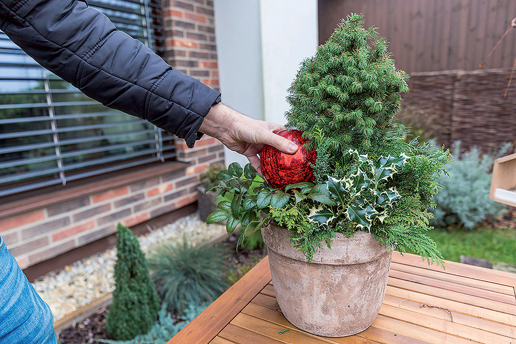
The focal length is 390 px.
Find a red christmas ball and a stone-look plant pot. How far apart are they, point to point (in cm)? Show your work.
Red christmas ball: at (287, 162), depth ≈ 69.2 cm
Stone-look plant pot: at (329, 282), depth ≈ 65.9 cm
Offset across the image ≈ 21.3 cm
Depth offset = 69.2 − 65.9 = 3.3 cm
Straight-line distance = √(offset across the image² + depth offset²) = √(21.3² + 3.3²) = 21.6 cm
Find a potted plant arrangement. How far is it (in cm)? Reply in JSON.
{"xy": [338, 187], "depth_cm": 63.2}
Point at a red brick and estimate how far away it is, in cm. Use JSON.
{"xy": [52, 251], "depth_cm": 151.0}
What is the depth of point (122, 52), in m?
0.671
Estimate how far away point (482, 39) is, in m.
2.173
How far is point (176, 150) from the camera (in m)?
2.076
